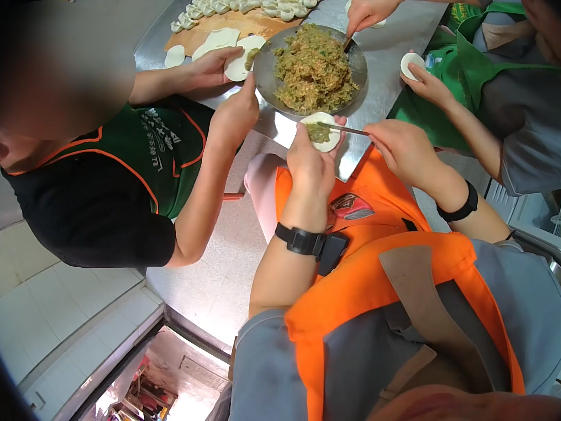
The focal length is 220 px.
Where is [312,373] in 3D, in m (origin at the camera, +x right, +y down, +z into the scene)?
(0.026, 0.150, 0.155)

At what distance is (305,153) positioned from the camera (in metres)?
0.305

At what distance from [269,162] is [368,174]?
0.253 metres

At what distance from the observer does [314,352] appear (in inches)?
6.83

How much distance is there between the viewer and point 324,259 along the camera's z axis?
0.315 meters

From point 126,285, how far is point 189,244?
1.349 meters

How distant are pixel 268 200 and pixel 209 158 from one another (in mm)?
236

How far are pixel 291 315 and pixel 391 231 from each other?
0.254m

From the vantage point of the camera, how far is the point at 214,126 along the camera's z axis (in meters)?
0.324

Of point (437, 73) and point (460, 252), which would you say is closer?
point (460, 252)

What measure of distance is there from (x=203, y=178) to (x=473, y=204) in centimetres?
43.3

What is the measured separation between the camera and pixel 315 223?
31.6 centimetres

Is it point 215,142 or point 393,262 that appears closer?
point 393,262

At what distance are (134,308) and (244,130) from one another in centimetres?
148.6

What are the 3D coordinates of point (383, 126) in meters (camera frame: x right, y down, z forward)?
(0.141, -0.119, 0.260)

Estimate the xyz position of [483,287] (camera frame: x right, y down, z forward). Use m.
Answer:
(0.192, 0.072, 0.126)

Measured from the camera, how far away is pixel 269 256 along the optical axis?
0.331 m

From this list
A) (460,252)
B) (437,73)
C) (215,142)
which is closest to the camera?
(460,252)

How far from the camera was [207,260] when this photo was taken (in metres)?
1.212

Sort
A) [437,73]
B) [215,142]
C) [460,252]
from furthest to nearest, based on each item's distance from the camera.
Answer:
[437,73] > [215,142] > [460,252]

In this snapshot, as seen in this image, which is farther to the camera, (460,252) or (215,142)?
(215,142)

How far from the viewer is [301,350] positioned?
0.582 ft

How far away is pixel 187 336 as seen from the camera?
1.395m
